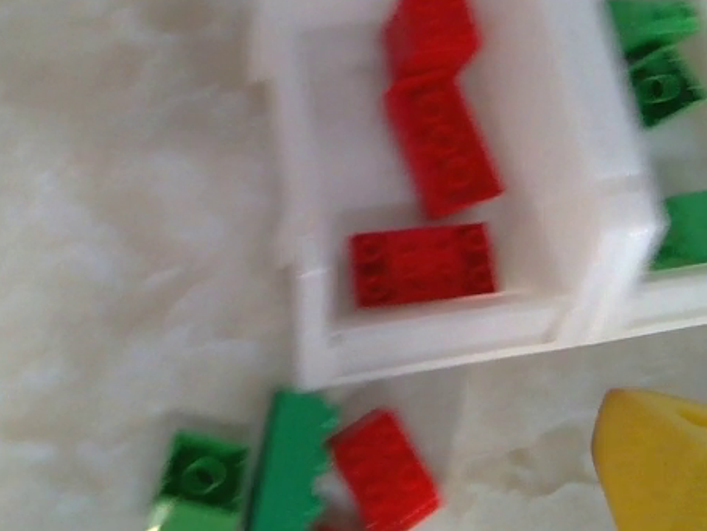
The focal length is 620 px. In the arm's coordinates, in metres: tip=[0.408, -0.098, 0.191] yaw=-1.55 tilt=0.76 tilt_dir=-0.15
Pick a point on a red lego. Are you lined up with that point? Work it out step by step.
Red lego: pixel (393, 488)
Where the gripper would land if lowered vertically: (223, 391)
Gap right in the image ~ 0.066 m
Gap up in the image ~ -0.035 m
Image right, in the arm's axes = (cos(yaw), sin(yaw)) = (cos(-1.55), sin(-1.55)) = (0.021, -1.000)
Image up, in the arm's axes = (-sin(yaw), cos(yaw)) = (1.000, 0.021)
Move = gap right * image right + gap up * image up = 0.066 * (0.021, -1.000) + (-0.035) * (1.000, 0.021) = (-0.034, -0.067) m
Goal = tip + move = (0.408, -0.098) + (-0.034, -0.067) = (0.374, -0.165) m
Length of the move = sqrt((-0.034)**2 + (-0.067)**2) = 0.075 m
Lined up (within 0.02 m)? 0.075 >= 0.02, so no
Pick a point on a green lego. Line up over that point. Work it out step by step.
Green lego: pixel (195, 514)
Where the gripper would land if lowered vertically: (223, 391)
Gap right in the image ~ -0.010 m
Gap up in the image ~ -0.042 m
Image right, in the arm's axes = (cos(yaw), sin(yaw)) = (cos(-1.55), sin(-1.55)) = (0.021, -1.000)
Image up, in the arm's axes = (-sin(yaw), cos(yaw)) = (1.000, 0.021)
Move = gap right * image right + gap up * image up = -0.010 * (0.021, -1.000) + (-0.042) * (1.000, 0.021) = (-0.042, 0.009) m
Goal = tip + move = (0.408, -0.098) + (-0.042, 0.009) = (0.366, -0.089) m
Length of the move = sqrt((-0.042)**2 + 0.009**2) = 0.043 m
Lined up before the move (within 0.02 m)? 0.043 >= 0.02, so no
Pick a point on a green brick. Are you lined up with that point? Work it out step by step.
Green brick: pixel (648, 24)
Where the gripper would land if lowered vertically: (223, 391)
Gap right in the image ~ 0.199 m
Gap up in the image ~ 0.171 m
Image right, in the arm's axes = (cos(yaw), sin(yaw)) = (cos(-1.55), sin(-1.55)) = (0.021, -1.000)
Image up, in the arm's axes = (-sin(yaw), cos(yaw)) = (1.000, 0.021)
Move = gap right * image right + gap up * image up = 0.199 * (0.021, -1.000) + 0.171 * (1.000, 0.021) = (0.175, -0.195) m
Goal = tip + move = (0.408, -0.098) + (0.175, -0.195) = (0.583, -0.293) m
Length of the move = sqrt(0.175**2 + (-0.195)**2) = 0.262 m
Lined up (within 0.02 m)? 0.262 >= 0.02, so no
